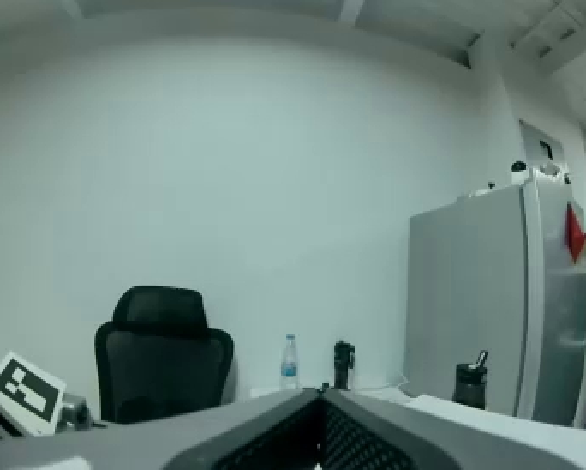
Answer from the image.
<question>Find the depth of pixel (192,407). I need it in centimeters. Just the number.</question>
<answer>79.7</answer>
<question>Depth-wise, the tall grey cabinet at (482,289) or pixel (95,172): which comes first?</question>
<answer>tall grey cabinet at (482,289)</answer>
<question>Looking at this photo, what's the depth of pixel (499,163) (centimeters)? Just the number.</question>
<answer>119.5</answer>
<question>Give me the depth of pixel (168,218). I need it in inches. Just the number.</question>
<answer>41.1</answer>
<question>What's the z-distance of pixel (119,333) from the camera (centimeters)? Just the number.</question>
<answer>84.8</answer>
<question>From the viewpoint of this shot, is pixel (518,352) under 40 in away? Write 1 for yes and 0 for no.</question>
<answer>1</answer>
